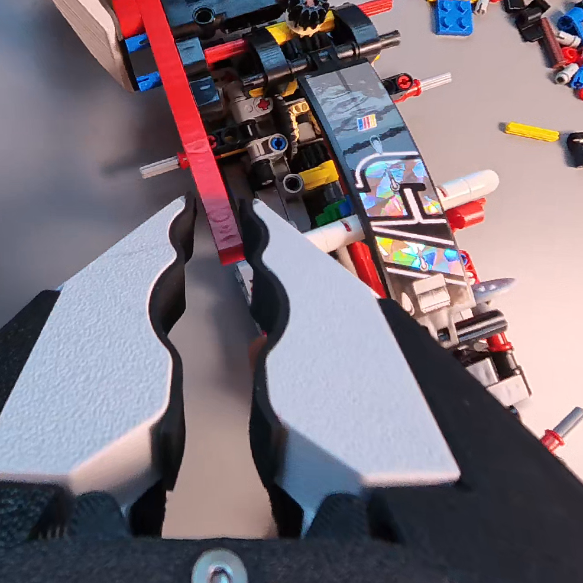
The surface at [300, 499] and the surface at [501, 381]: which is further from the camera? Answer in a sentence.
From the camera's viewpoint, the farther of the surface at [300, 499] and the surface at [501, 381] is the surface at [501, 381].

Estimate depth: the long red beam located at [184, 103]. No need to be exact. Answer in a sentence.
The camera is separated from the long red beam located at [184, 103] by 15 cm.

Of the two, the surface at [492, 67] and the surface at [393, 119], which is closest to the camera? Answer in a sentence.
For the surface at [492, 67] versus the surface at [393, 119], closer to the camera is the surface at [393, 119].

Can you tell how far the surface at [98, 435] is from the camera? No need to be exact. Answer in a sentence.
Looking through the camera, the surface at [98, 435] is about 7 cm away.

Of the surface at [355, 414] and the surface at [252, 190], which sits deeper in the scene? Answer in a sentence.
Comparing the surface at [355, 414] with the surface at [252, 190], the object at greater depth is the surface at [252, 190].

Estimate the real-world distance between the surface at [501, 381] and the long red beam located at [184, 103]. No need to be exact. Answer in a sentence.
The surface at [501, 381] and the long red beam located at [184, 103] are 13 cm apart.

